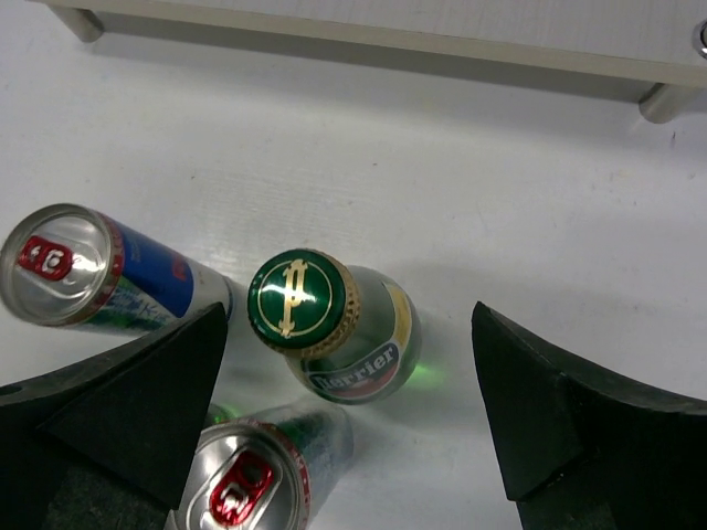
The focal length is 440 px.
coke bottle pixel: No coke bottle in view.
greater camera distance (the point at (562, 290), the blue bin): Blue bin not visible.
